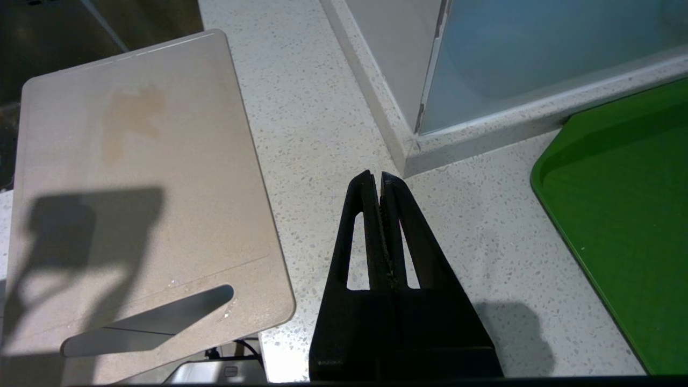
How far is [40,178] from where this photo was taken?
14.13 inches

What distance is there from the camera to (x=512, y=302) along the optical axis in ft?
0.957

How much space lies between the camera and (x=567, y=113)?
1.117ft

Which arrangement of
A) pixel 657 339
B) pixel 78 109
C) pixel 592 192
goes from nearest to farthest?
pixel 657 339
pixel 592 192
pixel 78 109

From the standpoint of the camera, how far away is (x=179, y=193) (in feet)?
1.136

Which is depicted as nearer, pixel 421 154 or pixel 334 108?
pixel 421 154

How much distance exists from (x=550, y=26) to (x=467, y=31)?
7.9 centimetres

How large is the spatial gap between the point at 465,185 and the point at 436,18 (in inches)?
6.67

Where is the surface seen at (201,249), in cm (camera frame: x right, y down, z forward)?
(-13.2, 5.0, 32.0)

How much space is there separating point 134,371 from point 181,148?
8.41 inches

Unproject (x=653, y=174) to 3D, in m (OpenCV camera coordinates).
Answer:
(0.299, -0.020, 0.331)

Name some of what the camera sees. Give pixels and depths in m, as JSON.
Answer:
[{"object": "raised ledge", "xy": [375, 107], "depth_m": 0.359}, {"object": "green tray", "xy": [617, 214], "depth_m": 0.316}, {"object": "cutting board", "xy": [134, 178], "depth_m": 0.356}]

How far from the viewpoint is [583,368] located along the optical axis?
0.881 feet

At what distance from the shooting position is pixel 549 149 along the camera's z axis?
1.093 ft

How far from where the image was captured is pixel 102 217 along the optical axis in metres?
0.338

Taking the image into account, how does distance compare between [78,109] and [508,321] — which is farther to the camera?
[78,109]

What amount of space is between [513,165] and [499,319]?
0.151 metres

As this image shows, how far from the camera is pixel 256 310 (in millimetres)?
295
